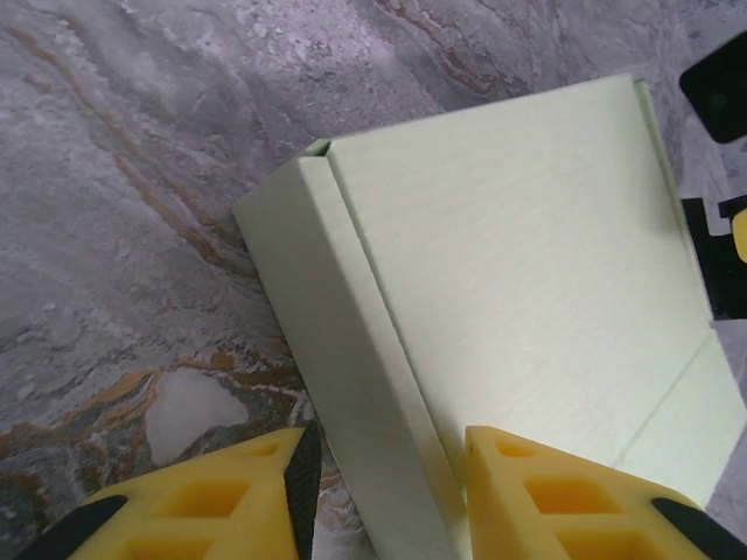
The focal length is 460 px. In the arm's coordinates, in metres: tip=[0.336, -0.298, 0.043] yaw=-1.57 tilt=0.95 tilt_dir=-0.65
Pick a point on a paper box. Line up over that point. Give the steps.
Paper box: pixel (483, 265)
Spot straight below the gripper: (385, 452)
Error right in the picture ≈ 0.021 m
Error up in the picture ≈ 0.041 m
Picture right, in the arm's axes = (cos(yaw), sin(yaw)) = (cos(-1.57), sin(-1.57)) = (0.001, -1.000)
Picture up, in the arm's axes = (-sin(yaw), cos(yaw)) = (1.000, 0.001)
Move = error right * picture right + error up * picture up = 0.021 * (0.001, -1.000) + 0.041 * (1.000, 0.001) = (0.041, -0.021) m
Goal = tip + move = (0.336, -0.298) + (0.041, -0.021) = (0.377, -0.319) m
Length of the move = sqrt(0.041^2 + (-0.021)^2) = 0.046 m
Lined up already (within 0.02 m)? 0.046 >= 0.02, so no
